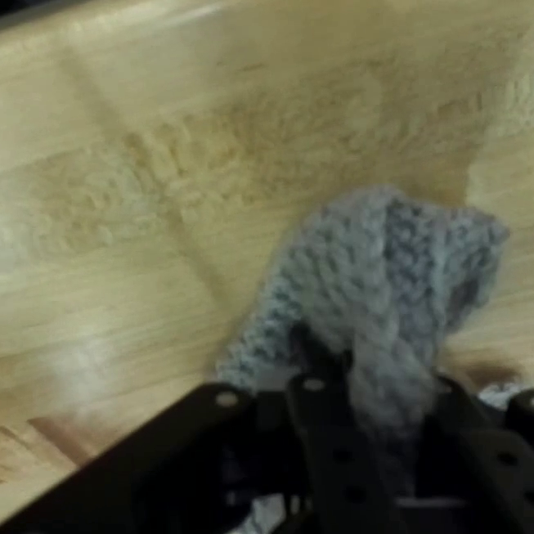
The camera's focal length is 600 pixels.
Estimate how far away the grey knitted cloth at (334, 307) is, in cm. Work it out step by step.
True size ≈ 4.5 cm
Edge pixels: (266, 278), (437, 351)
Size in pixels = √((437 − 266)² + (351 − 278)²) = 186 px
Depth = focal length × true size ÷ size in pixels = 600 × 4.5 ÷ 186 = 14.5 cm
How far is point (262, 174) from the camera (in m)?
0.143
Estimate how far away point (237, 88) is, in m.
0.132
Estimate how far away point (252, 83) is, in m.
0.131
